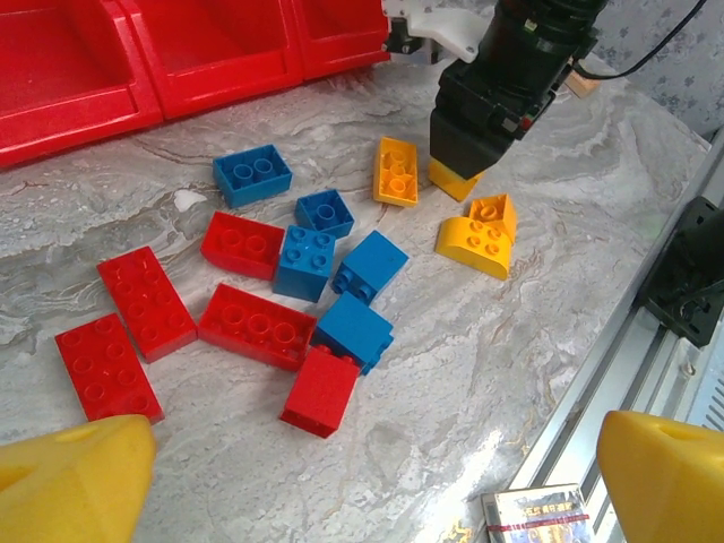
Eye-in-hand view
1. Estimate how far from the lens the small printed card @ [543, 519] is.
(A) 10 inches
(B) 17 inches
A
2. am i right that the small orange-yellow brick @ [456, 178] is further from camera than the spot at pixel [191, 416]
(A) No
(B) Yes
B
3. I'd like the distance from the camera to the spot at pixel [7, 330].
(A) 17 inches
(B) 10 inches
B
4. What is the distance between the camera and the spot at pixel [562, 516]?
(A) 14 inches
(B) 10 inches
B
